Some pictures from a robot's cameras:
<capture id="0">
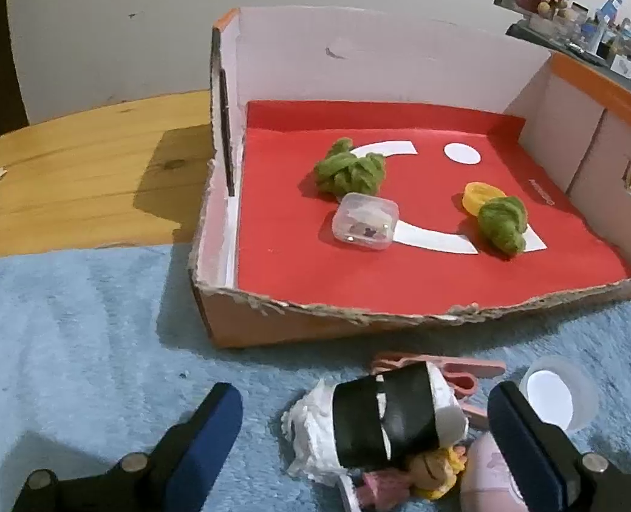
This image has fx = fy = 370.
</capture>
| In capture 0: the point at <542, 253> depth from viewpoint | 0.206 meters. |
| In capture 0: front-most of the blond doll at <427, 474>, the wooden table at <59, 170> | The blond doll. |
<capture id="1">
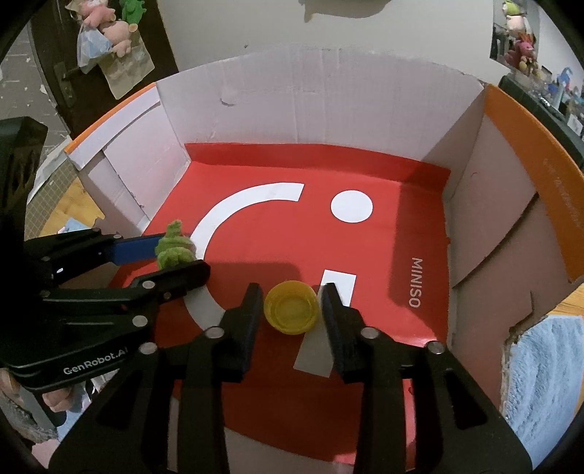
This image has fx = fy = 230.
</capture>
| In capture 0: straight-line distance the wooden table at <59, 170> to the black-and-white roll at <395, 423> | 0.346 meters. |
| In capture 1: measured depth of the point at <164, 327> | 0.127 meters. |
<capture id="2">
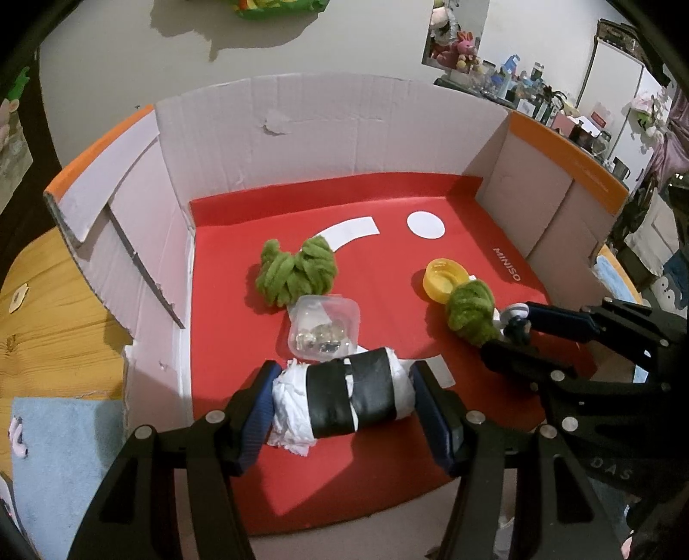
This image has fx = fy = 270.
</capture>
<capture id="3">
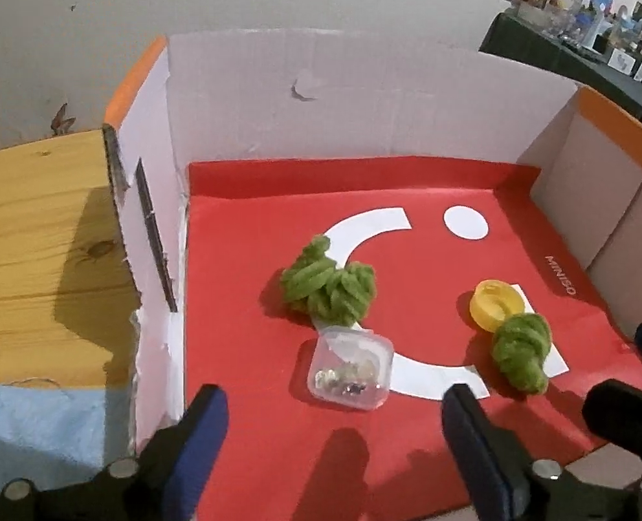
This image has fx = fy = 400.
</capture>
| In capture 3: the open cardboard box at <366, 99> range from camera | 0.223 meters. |
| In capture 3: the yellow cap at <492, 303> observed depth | 0.199 meters. |
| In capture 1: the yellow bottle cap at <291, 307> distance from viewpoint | 0.122 meters. |
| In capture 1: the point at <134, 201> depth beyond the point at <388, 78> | 0.064 meters. |
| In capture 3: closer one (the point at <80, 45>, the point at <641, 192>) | The point at <641, 192>. |
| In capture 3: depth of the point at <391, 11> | 1.027 meters. |
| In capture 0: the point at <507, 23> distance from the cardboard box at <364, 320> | 1.440 meters. |
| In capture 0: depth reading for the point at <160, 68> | 1.101 meters. |
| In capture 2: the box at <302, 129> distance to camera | 0.149 meters. |
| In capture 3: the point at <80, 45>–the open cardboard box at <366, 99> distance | 1.162 meters. |
